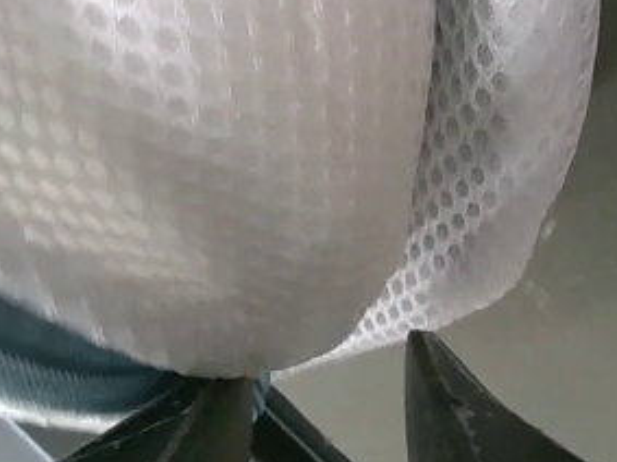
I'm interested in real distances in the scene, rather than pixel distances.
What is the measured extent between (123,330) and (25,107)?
31 millimetres

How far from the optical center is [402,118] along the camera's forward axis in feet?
0.373

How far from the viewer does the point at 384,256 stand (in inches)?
4.90

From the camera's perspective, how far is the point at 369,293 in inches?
5.02

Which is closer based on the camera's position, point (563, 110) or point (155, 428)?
point (155, 428)

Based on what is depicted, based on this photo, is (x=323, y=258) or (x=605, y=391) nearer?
(x=323, y=258)

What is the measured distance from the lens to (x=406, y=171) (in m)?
0.119

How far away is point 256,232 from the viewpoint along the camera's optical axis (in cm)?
11.0

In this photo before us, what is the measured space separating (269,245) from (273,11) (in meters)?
0.030

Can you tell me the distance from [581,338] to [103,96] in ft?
0.478

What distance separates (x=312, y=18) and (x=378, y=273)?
41 millimetres

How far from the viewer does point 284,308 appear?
0.119 metres

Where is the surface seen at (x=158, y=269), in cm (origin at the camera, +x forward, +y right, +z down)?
(10.8, -1.9, 0.5)

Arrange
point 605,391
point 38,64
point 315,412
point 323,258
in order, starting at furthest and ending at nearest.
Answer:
point 315,412 → point 605,391 → point 323,258 → point 38,64

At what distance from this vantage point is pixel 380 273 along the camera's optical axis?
4.97 inches

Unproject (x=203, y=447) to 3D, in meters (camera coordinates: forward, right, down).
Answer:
(0.096, -0.012, 0.024)

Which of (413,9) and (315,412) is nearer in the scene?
(413,9)

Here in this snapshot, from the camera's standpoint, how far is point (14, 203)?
0.098 m

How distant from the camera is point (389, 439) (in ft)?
0.882

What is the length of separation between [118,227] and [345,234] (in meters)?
0.030

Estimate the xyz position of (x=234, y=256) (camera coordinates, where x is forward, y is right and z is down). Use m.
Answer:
(0.111, -0.009, 0.003)

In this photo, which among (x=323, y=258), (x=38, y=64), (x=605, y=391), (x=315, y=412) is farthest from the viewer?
(x=315, y=412)
